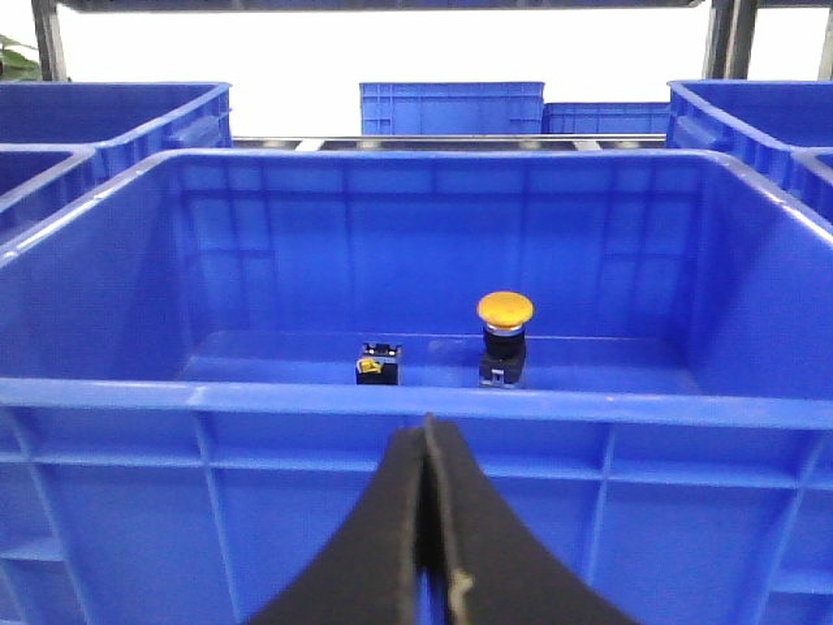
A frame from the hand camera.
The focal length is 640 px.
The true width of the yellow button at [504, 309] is 0.038 m.
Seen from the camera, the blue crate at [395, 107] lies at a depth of 1.525 m.
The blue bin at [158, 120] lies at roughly 0.614 m from the camera.
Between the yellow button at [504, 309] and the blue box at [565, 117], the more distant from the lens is the blue box.
